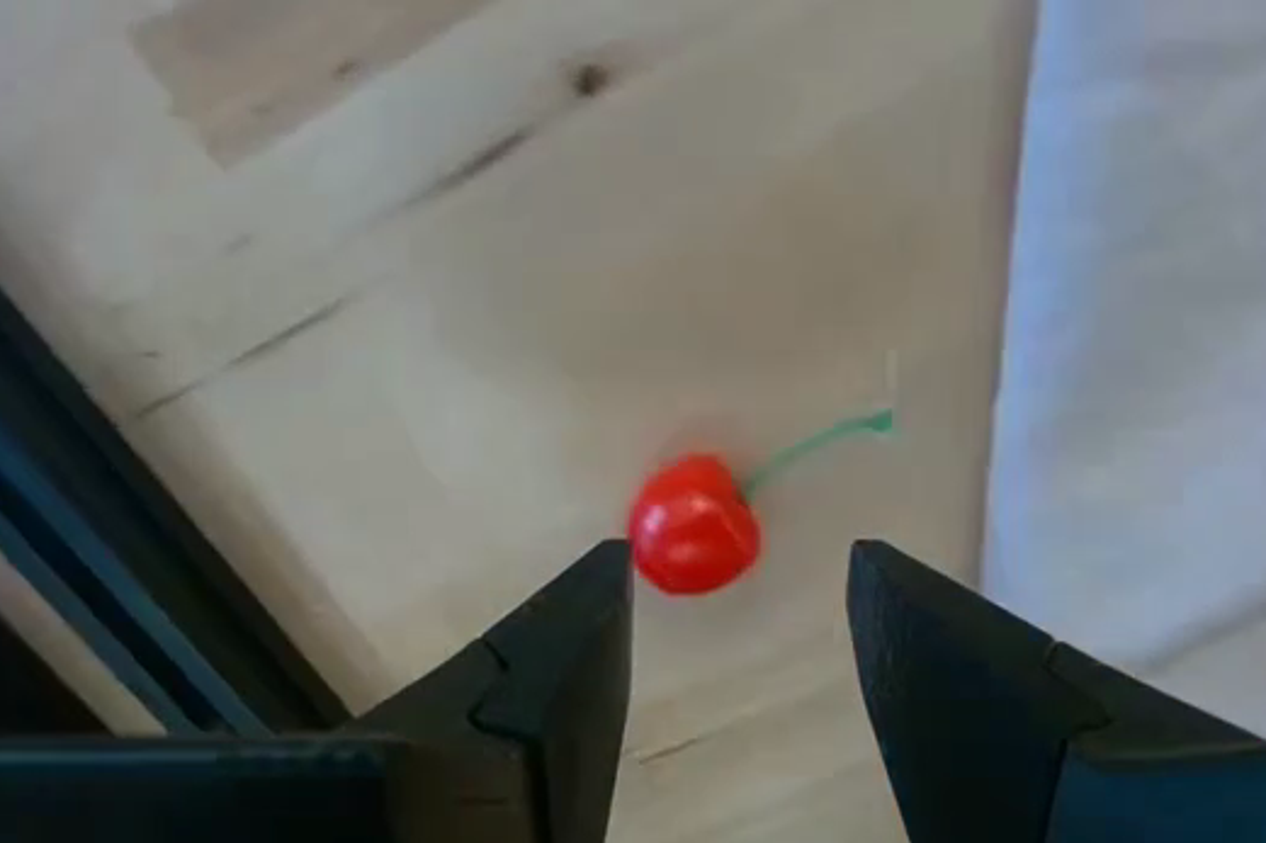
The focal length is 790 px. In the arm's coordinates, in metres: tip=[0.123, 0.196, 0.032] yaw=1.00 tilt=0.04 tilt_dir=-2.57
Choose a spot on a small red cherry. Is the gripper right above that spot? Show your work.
Small red cherry: pixel (691, 518)
Spot straight below the gripper: (745, 461)
Gap right in the image: about -0.010 m
Gap up in the image: about -0.005 m
Image right, in the arm's axes = (cos(yaw), sin(yaw)) = (cos(1.00), sin(1.00)) = (0.540, 0.841)
Image up, in the arm's axes = (-sin(yaw), cos(yaw)) = (-0.841, 0.540)
Move = gap right * image right + gap up * image up = -0.010 * (0.540, 0.841) + (-0.005) * (-0.841, 0.540) = (-0.001, -0.011) m
Goal = tip + move = (0.123, 0.196) + (-0.001, -0.011) = (0.122, 0.185) m
Distance to move = sqrt((-0.001)^2 + (-0.011)^2) = 0.011 m
Lined up (within 0.02 m)? 0.011 < 0.02, so yes
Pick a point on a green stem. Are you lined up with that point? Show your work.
Green stem: pixel (875, 423)
Spot straight below the gripper: (745, 461)
Gap right in the image: about 0.026 m
Gap up in the image: about 0.008 m
Image right, in the arm's axes = (cos(yaw), sin(yaw)) = (cos(1.00), sin(1.00)) = (0.540, 0.841)
Image up, in the arm's axes = (-sin(yaw), cos(yaw)) = (-0.841, 0.540)
Move = gap right * image right + gap up * image up = 0.026 * (0.540, 0.841) + 0.008 * (-0.841, 0.540) = (0.007, 0.026) m
Goal = tip + move = (0.123, 0.196) + (0.007, 0.026) = (0.130, 0.222) m
Distance to move = sqrt(0.007^2 + 0.026^2) = 0.027 m
Lined up (within 0.02 m)? 0.027 >= 0.02, so no
